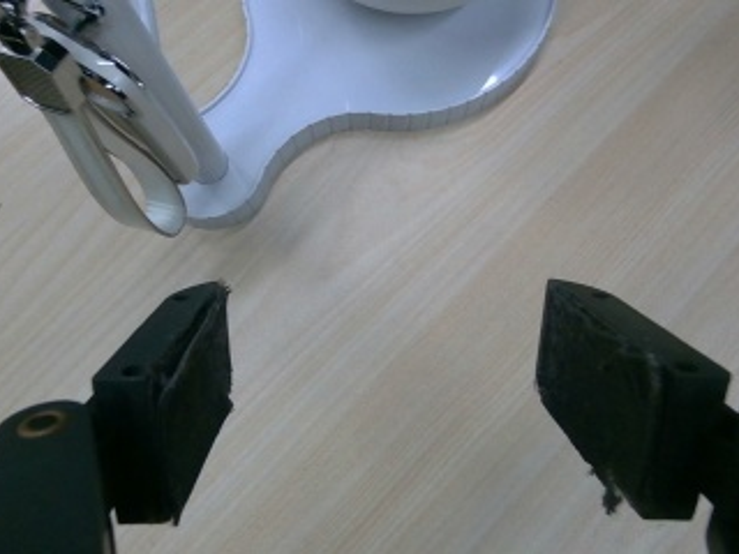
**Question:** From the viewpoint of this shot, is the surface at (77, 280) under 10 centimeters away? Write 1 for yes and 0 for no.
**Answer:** 0

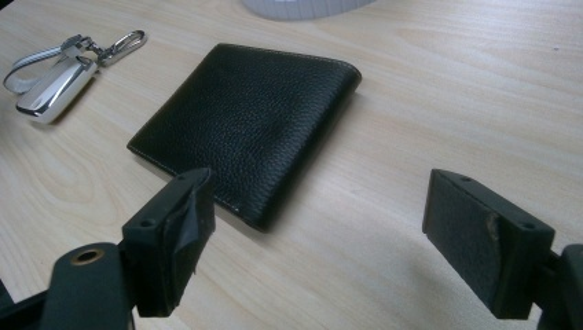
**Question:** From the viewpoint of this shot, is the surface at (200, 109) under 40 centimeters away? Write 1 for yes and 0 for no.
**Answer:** 1

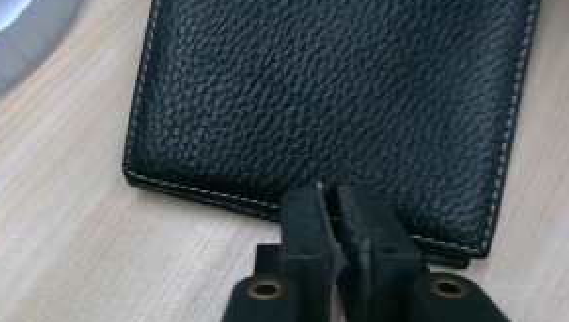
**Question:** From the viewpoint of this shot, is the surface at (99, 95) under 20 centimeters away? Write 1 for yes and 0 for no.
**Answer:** 1

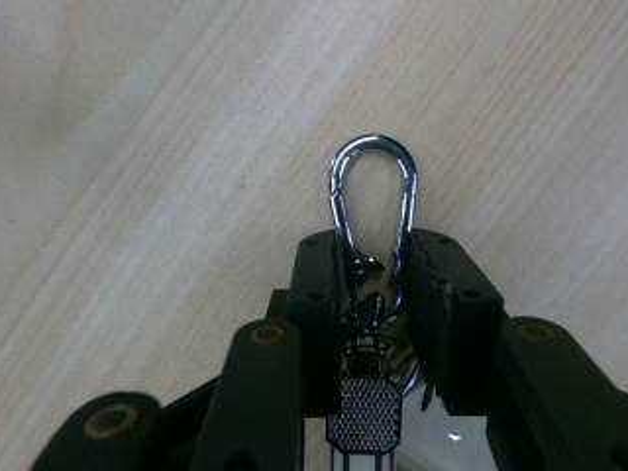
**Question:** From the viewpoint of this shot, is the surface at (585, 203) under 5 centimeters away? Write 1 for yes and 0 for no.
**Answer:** 0

